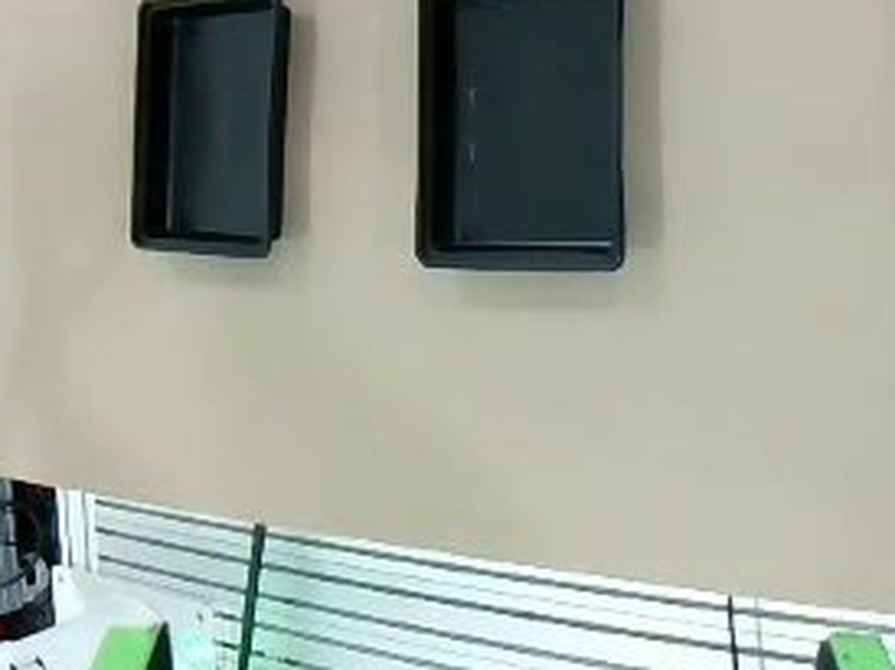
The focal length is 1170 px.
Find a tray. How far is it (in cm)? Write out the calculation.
Location: (517, 31)
Opposite edges: (419, 107), (622, 107)
Apparent size = 622 − 419 = 203 px
True size ≈ 12.8 cm
Distance from the camera = focal length × true size ÷ apparent size = 1170 × 12.8 ÷ 203 = 73.8 cm
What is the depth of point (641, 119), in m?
0.678
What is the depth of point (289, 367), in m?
0.830
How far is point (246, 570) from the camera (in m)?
1.050
